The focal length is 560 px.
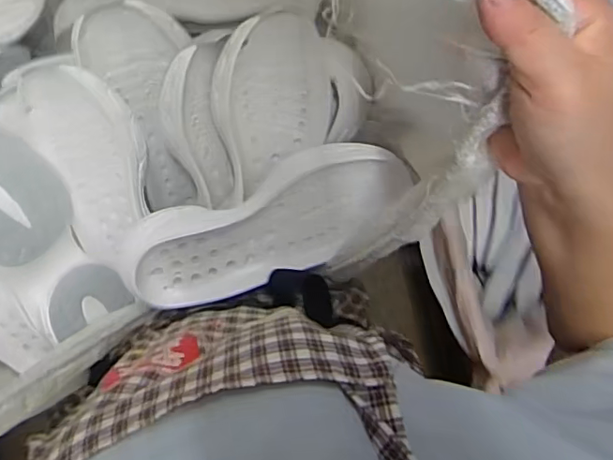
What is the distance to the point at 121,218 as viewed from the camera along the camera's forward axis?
541 mm

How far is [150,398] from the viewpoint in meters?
0.285

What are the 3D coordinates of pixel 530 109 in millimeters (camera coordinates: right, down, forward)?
(94, -51, 241)

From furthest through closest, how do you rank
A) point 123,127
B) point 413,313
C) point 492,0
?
point 413,313, point 123,127, point 492,0

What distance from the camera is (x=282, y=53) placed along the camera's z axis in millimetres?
473

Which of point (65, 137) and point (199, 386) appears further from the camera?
point (65, 137)

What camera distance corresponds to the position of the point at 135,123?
505 mm

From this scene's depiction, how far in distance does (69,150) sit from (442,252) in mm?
743

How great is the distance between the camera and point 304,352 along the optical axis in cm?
28.7

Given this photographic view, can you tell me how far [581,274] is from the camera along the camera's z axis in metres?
0.317

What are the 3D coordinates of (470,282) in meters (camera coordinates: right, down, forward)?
(0.284, 0.091, 0.990)

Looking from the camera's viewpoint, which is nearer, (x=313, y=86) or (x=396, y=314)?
(x=313, y=86)

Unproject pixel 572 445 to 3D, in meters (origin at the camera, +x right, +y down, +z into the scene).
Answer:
(0.121, 0.098, 0.262)

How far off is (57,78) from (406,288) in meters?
1.177

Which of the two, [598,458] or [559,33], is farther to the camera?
[598,458]

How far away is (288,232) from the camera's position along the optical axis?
1.687 feet

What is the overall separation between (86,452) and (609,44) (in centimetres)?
29.4

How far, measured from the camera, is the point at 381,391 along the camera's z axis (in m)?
0.271

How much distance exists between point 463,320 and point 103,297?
0.696 metres

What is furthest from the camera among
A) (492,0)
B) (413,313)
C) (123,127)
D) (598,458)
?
(413,313)

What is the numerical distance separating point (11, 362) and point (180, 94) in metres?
0.331

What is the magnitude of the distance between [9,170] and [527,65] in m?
0.419

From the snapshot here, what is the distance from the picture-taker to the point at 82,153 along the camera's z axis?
50.4cm
